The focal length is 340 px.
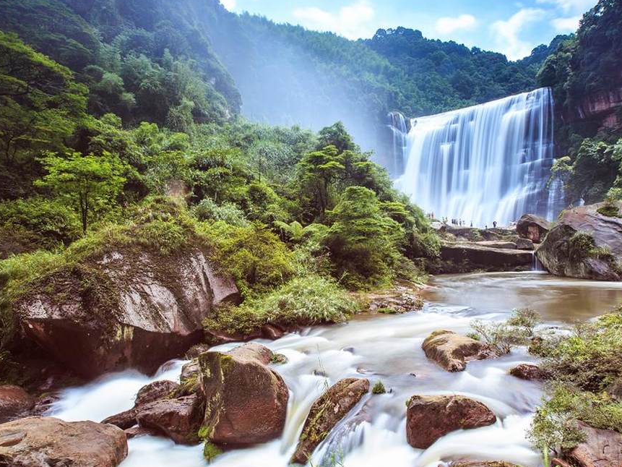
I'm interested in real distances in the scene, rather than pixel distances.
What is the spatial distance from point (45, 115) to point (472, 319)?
14063 millimetres

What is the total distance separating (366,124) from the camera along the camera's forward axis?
49.6m

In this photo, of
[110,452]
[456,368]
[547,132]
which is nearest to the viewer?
[110,452]

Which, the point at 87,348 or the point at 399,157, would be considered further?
the point at 399,157

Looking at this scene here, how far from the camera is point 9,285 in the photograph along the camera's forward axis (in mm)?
5870

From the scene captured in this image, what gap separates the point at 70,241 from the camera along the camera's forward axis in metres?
9.33

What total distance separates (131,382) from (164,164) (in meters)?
9.64

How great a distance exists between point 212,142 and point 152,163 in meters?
7.87

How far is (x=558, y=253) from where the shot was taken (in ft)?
47.0

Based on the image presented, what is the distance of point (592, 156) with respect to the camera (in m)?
25.5

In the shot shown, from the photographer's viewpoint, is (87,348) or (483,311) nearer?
(87,348)

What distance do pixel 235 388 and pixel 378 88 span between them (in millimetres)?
58031

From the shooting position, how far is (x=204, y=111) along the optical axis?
29230mm

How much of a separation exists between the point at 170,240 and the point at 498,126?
3921 centimetres

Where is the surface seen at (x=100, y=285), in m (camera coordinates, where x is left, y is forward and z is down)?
(3.47, 5.80, 0.88)

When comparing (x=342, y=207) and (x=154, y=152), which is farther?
(x=154, y=152)

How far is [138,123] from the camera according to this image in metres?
24.7

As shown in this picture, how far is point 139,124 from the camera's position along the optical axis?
2446 cm

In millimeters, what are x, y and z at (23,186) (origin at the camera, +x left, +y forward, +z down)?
(8802, 10923, -1441)

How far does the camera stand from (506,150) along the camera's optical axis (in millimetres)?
35230

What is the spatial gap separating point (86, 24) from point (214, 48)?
2633cm

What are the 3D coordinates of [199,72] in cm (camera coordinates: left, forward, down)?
(1130, 3567, -1635)

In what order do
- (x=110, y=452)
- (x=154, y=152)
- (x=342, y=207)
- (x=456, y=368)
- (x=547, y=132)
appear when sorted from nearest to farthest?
(x=110, y=452) < (x=456, y=368) < (x=342, y=207) < (x=154, y=152) < (x=547, y=132)
